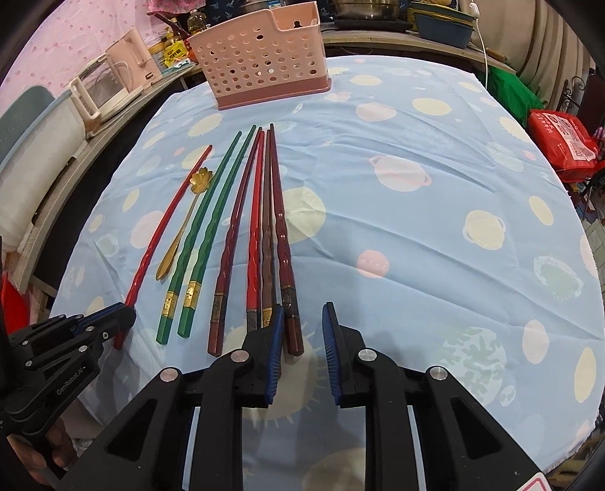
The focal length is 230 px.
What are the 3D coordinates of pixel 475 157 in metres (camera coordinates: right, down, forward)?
(0.164, -0.092, 0.165)

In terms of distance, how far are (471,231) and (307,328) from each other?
0.423ft

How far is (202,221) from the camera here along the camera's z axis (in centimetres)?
18.6

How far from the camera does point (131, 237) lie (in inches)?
7.84

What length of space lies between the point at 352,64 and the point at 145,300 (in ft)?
1.62

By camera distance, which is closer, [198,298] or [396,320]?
[396,320]

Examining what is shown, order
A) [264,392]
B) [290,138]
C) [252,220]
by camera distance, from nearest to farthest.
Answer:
1. [264,392]
2. [252,220]
3. [290,138]

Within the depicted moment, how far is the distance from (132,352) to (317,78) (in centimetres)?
37.8

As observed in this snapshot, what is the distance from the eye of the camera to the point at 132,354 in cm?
13.5

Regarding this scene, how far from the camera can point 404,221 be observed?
14.7cm

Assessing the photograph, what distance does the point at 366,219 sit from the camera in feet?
0.50

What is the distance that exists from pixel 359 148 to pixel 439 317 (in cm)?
15.5

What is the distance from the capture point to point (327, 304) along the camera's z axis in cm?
12.0

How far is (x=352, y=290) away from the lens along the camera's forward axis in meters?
0.13

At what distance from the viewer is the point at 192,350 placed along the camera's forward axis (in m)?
0.13

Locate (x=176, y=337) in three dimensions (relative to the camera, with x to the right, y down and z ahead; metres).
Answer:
(-0.088, 0.058, 0.137)

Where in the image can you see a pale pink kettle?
(131, 57)

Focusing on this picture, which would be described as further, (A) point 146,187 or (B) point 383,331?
(A) point 146,187
